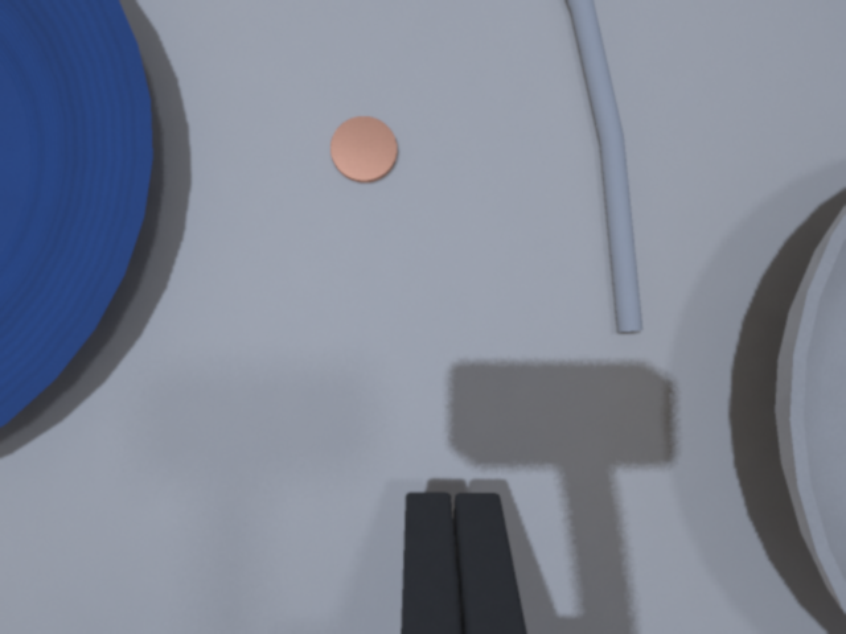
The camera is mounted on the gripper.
> Tell me whether the coin located at (364, 149) is above or below the gripper axis in the wrist view, and how far.
76 mm up
> Fingertips to the point at (231, 24): how far?
roughly 151 mm
> Measure how far the point at (251, 432) is from the gripper's fingertips.
roughly 60 mm
> Which way in the onboard image, up or down, gets the tool pointing at the point at (547, 27)?
up
> Is the coin located at (364, 149) left or right of the gripper, and by how much?
24 mm left
> would 43 mm of forward travel leave the gripper short of the coin located at (364, 149)
yep
